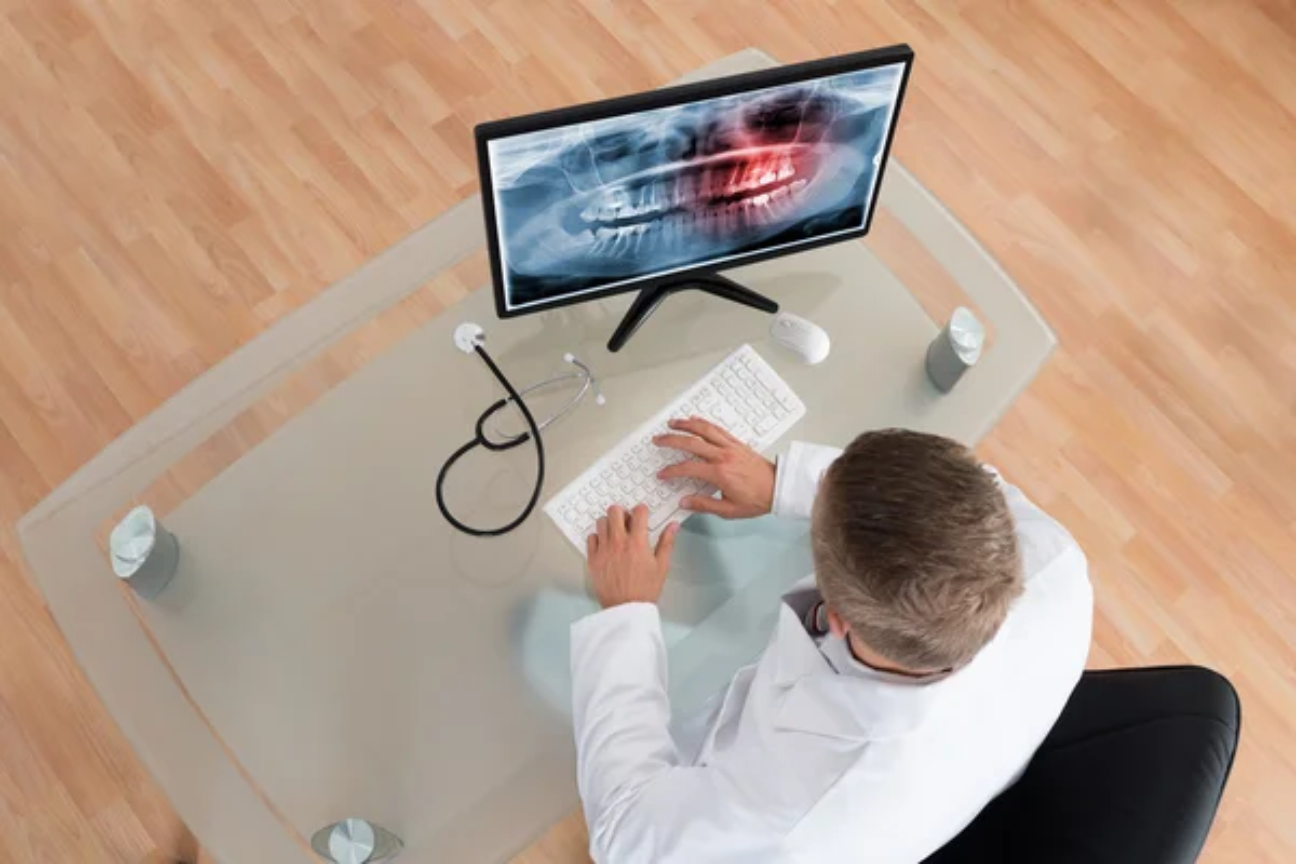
Query: Find the distance between the monitor stand and the camera. I need it in centimeters. A rough figure will do.
Result: Around 218 centimeters.
Query: Camera distance of the computer monitor? I need it in centimeters. A rough figure will do.
Result: Maybe 198 centimeters.
Query: Distance between the stethoscope at column 504, row 439 and the computer monitor at column 687, row 184 please
I need it in centimeters. A rough figure will do.
Result: Somewhere around 41 centimeters.
Query: If you stretched a string from point column 1182, row 636 straight to the monitor stand at column 683, row 286, how long would it be? I need it in centimeters. A rough figure will do.
Result: Close to 116 centimeters.
Query: Which is closer to the camera if you compare the stethoscope and point column 1182, row 636?
Result: The stethoscope is in front.
Query: So how far away from us is the white keyboard in this picture? I need it in centimeters. A rough figure will do.
Result: About 210 centimeters.
Query: How distant is point column 830, row 292 from the white keyboard at column 642, row 459? I need it in centimeters. A rough figure will do.
Result: Looks like 37 centimeters.
